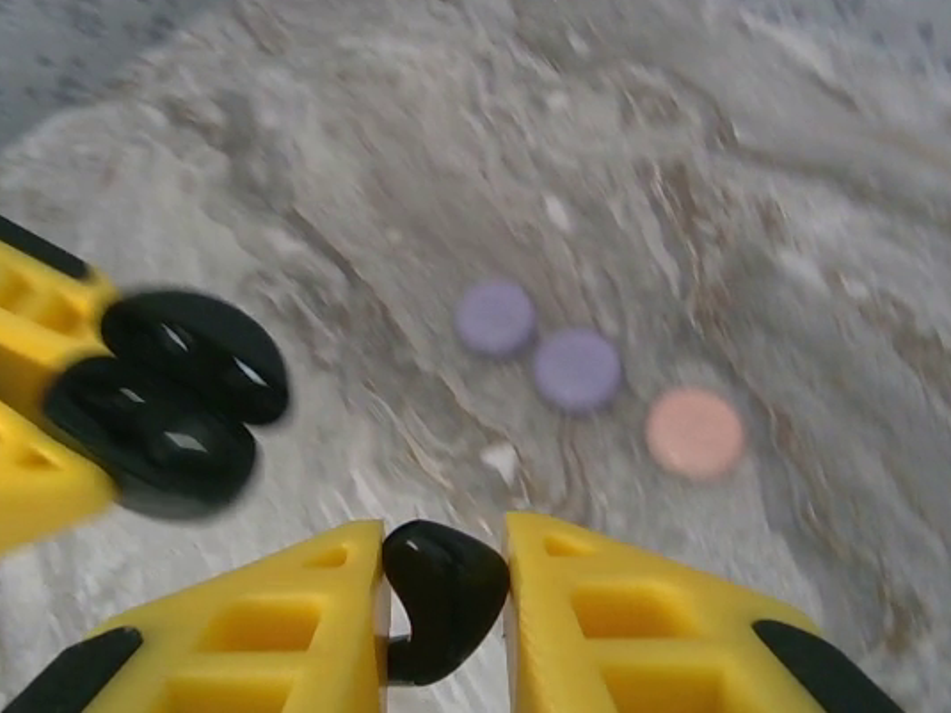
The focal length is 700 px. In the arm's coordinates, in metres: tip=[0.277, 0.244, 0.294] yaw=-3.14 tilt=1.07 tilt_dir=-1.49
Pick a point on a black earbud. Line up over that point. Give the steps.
Black earbud: at (441, 589)
Spot straight below the gripper: (445, 549)
Offset right in the picture ≈ 0.001 m
Offset up in the picture ≈ -0.007 m
Picture right, in the arm's axes = (cos(yaw), sin(yaw)) = (cos(-3.14), sin(-3.14)) = (-1.000, -0.002)
Picture up, in the arm's axes = (-sin(yaw), cos(yaw)) = (0.002, -1.000)
Move = offset right × picture right + offset up × picture up = 0.001 × (-1.000, -0.002) + (-0.007) × (0.002, -1.000) = (-0.001, 0.007) m
Goal = tip + move = (0.277, 0.244) + (-0.001, 0.007) = (0.276, 0.251) m
Distance to move = √((-0.001)² + 0.007²) = 0.007 m
Lined up already (within 0.02 m)? 0.007 < 0.02, so yes
